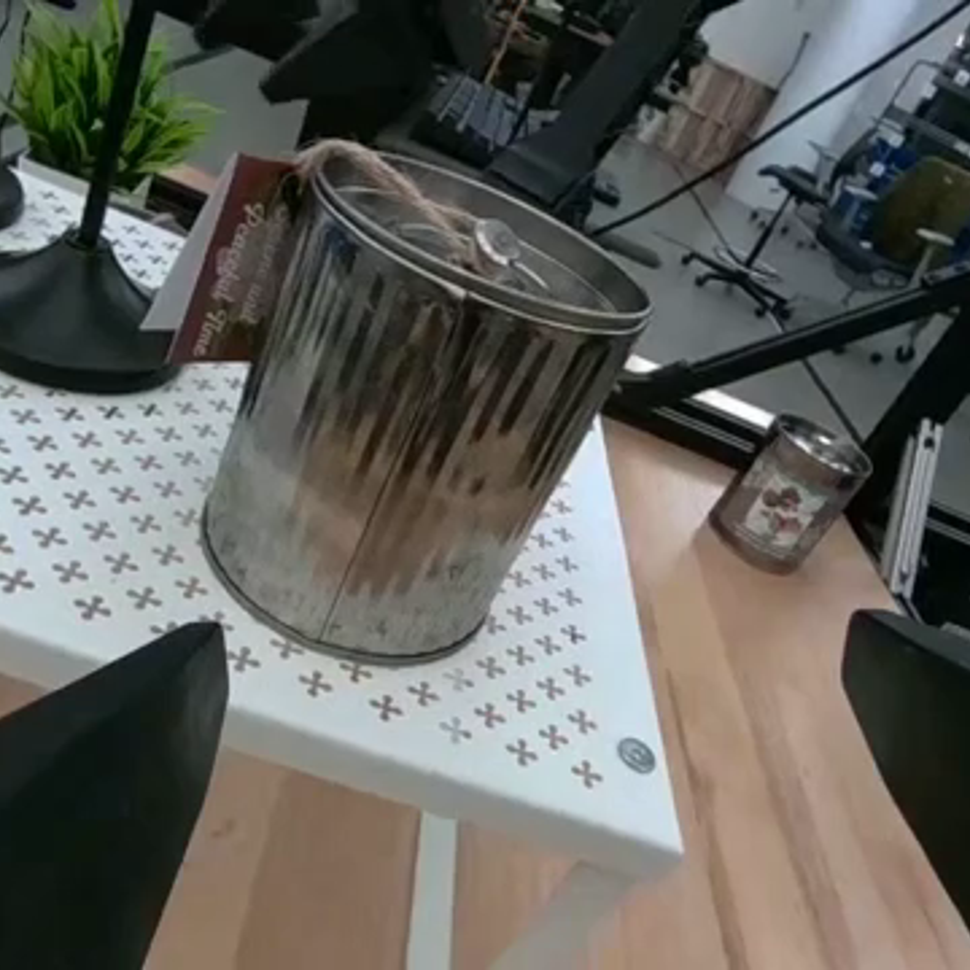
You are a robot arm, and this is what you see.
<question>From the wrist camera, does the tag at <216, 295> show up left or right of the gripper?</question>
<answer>left</answer>
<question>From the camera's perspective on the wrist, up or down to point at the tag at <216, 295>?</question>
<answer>up</answer>
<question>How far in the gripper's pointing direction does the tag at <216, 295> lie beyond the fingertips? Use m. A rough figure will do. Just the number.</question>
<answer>0.10</answer>
